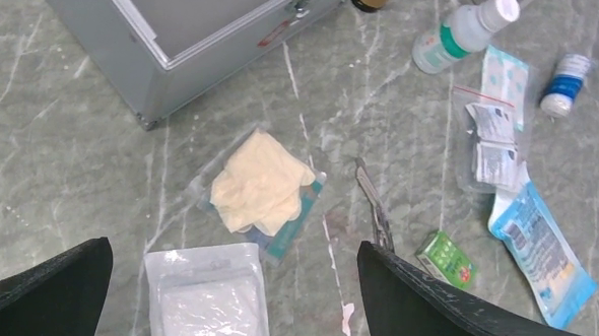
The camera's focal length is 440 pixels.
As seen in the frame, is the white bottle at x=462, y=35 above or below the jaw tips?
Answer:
above
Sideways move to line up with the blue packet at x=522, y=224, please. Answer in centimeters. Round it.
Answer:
right: 29 centimeters
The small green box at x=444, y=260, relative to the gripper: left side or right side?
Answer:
right
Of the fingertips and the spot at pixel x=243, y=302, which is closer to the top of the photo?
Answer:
the fingertips
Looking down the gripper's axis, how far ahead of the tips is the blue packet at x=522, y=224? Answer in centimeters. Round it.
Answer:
19 centimeters
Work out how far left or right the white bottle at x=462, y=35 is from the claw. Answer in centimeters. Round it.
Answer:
right: 20 centimeters
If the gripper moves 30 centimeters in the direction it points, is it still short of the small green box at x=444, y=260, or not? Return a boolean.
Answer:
false
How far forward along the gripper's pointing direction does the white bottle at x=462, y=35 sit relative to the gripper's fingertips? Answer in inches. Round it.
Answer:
12 inches
